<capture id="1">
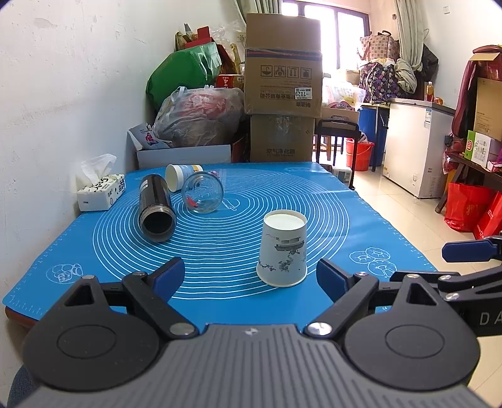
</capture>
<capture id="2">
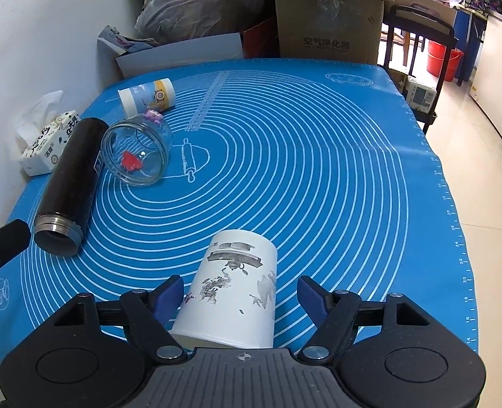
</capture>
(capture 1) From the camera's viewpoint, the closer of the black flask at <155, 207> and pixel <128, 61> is the black flask at <155, 207>.
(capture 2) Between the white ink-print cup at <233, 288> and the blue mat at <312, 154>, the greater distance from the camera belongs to the blue mat.
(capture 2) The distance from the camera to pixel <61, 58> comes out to 37.0 centimeters.
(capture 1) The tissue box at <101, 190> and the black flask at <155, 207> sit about 22.4 centimeters from each other.
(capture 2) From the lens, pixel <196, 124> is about 34.1 centimeters away.
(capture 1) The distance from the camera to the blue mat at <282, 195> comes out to 53.5 centimeters.
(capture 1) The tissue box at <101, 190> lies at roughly 45.5 centimeters from the camera.
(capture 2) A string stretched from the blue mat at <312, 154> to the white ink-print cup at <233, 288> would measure 20.2 centimeters.
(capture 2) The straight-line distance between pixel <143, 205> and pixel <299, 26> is 50.6 centimeters.
